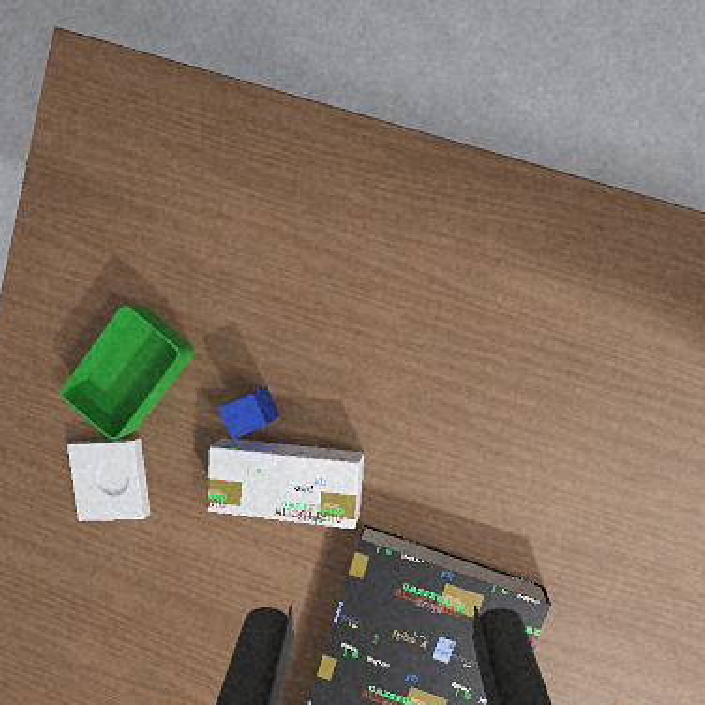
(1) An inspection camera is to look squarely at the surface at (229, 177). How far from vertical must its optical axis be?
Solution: 0 deg
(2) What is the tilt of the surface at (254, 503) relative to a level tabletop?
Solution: 0 deg
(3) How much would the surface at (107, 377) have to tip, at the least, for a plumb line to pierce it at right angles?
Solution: 0 deg
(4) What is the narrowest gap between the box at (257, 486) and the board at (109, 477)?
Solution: 7 cm
